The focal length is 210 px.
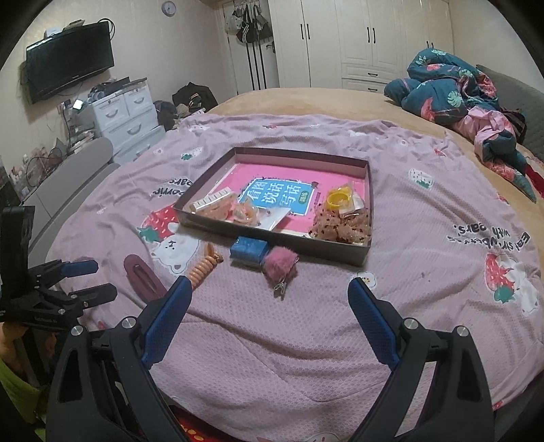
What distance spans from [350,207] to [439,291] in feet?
0.581

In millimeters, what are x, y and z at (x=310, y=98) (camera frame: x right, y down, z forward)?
(240, -748, 1065)

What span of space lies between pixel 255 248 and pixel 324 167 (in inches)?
9.90

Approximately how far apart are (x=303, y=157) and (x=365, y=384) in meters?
0.406

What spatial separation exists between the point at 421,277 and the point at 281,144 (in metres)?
0.433

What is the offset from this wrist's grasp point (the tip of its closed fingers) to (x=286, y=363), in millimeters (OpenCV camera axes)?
(15, 100, 41)

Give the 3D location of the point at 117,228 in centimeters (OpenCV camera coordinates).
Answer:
(-30.9, 1.0, 34.0)

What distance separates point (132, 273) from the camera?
0.800 feet

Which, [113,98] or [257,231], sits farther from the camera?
[113,98]

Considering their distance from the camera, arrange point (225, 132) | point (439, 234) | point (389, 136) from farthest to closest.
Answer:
1. point (225, 132)
2. point (389, 136)
3. point (439, 234)

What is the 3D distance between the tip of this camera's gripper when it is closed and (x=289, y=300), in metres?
0.110

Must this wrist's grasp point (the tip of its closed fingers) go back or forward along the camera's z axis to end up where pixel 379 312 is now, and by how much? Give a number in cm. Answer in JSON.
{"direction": "back", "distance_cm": 5.2}

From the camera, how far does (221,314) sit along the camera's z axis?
0.701 feet

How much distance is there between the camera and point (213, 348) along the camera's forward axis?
0.189 meters

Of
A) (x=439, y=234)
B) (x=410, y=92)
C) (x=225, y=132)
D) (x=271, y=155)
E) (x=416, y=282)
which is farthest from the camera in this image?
(x=410, y=92)

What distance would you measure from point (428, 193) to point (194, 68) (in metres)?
2.926

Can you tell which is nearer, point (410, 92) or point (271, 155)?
point (271, 155)

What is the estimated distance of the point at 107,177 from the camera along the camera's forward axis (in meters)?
0.518

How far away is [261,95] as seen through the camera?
1245mm

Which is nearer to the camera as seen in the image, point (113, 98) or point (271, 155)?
point (271, 155)

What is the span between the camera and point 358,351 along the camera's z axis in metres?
0.163

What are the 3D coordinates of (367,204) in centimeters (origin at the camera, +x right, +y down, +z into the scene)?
(15.7, -3.0, 30.9)

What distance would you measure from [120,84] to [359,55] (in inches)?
98.20

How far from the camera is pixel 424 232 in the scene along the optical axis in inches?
10.44

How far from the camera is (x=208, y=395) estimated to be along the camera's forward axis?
0.146 m

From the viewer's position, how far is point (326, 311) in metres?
0.206

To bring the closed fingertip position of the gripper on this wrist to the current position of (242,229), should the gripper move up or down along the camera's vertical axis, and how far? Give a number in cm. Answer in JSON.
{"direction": "up", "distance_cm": 2.8}
